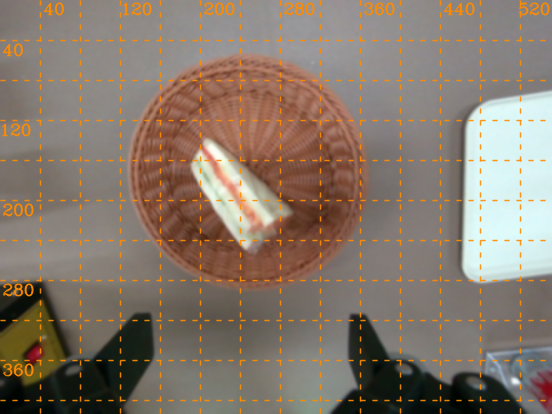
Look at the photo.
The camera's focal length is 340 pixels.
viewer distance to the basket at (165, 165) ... 44.3 cm
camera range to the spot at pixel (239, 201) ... 36.8 cm
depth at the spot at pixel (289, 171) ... 44.4 cm
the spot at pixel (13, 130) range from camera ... 44.4 cm
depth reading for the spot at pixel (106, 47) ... 41.2 cm
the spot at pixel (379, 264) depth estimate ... 50.6 cm
